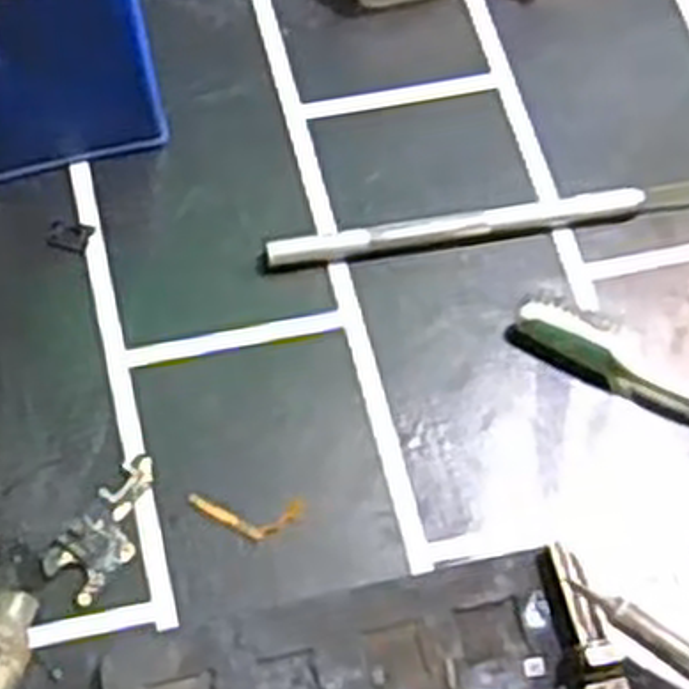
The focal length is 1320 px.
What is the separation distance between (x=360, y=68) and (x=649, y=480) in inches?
6.44

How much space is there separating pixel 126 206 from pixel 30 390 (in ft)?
0.222

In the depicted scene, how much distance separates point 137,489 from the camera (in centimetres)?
35.9

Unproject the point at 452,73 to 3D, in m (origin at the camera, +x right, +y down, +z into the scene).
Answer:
(0.035, -0.089, 0.435)

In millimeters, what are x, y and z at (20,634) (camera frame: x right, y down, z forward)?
(-82, 73, 327)

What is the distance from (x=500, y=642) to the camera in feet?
1.123

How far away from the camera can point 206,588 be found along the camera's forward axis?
1.140ft

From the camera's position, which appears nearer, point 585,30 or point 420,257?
point 420,257

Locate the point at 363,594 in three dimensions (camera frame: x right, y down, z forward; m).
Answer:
(0.005, 0.066, 0.345)

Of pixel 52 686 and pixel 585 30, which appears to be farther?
pixel 585 30

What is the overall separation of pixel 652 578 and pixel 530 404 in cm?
5.9

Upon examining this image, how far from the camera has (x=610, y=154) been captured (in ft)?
1.388

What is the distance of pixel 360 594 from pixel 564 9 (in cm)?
22.0

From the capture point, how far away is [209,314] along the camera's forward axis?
0.389m

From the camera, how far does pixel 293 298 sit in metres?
0.393

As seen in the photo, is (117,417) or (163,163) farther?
(163,163)

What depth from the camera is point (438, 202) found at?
40.9 cm

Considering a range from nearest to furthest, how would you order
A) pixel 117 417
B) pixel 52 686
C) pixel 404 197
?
pixel 52 686
pixel 117 417
pixel 404 197

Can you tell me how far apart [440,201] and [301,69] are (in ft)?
0.218

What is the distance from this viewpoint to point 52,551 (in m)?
0.348

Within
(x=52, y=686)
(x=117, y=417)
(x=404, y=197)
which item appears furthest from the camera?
(x=404, y=197)

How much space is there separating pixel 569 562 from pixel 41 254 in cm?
17.7

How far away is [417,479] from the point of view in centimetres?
36.9
